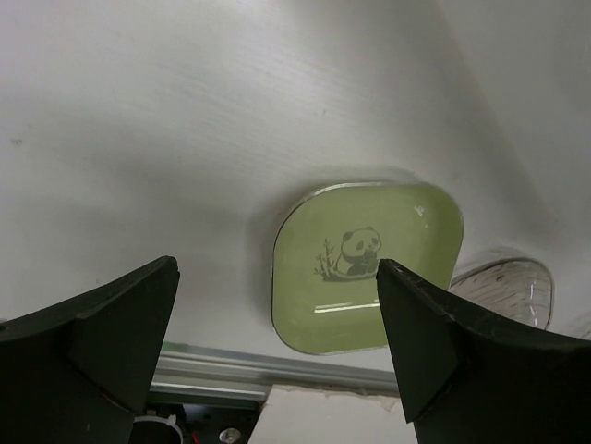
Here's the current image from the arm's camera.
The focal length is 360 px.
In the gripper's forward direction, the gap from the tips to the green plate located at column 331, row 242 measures 8.8 centimetres.
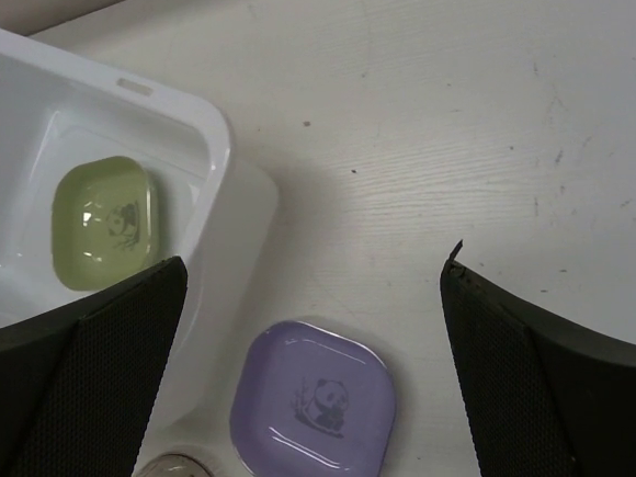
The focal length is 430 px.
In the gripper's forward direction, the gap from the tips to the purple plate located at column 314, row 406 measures 3.6 centimetres.
